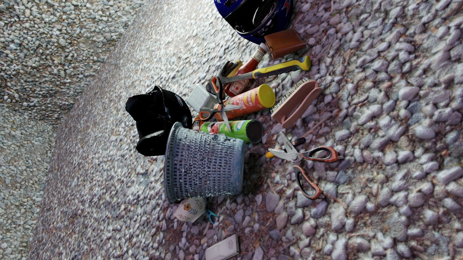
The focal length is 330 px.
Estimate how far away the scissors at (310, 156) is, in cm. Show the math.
Opposite edges: (280, 131), (317, 198)
Real span parallel to the image plane ≈ 18.5 cm
Apparent span = √((317 - 280)² + (198 - 131)²) = 77 px
Distance from the camera = focal length × real span / apparent span = 330 × 18.5 / 77 = 79.3 cm
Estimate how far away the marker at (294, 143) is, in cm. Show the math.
Opposite edges: (265, 157), (305, 139)
Real span parallel to the image plane ≈ 11.6 cm
Apparent span = √((305 - 265)² + (157 - 139)²) = 44 px
Distance from the camera = focal length × real span / apparent span = 330 × 11.6 / 44 = 87.0 cm
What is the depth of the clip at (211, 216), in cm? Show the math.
Opposite edges: (207, 209), (218, 217)
Real span parallel to the image plane ≈ 4.0 cm
Apparent span = √((218 - 207)² + (217 - 209)²) = 14 px
Distance from the camera = focal length × real span / apparent span = 330 × 4.0 / 14 = 94.3 cm
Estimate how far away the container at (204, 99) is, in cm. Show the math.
Opposite edges: (192, 90), (216, 112)
Real span parallel to the image plane ≈ 12.1 cm
Apparent span = √((216 - 192)² + (112 - 90)²) = 33 px
Distance from the camera = focal length × real span / apparent span = 330 × 12.1 / 33 = 121.0 cm
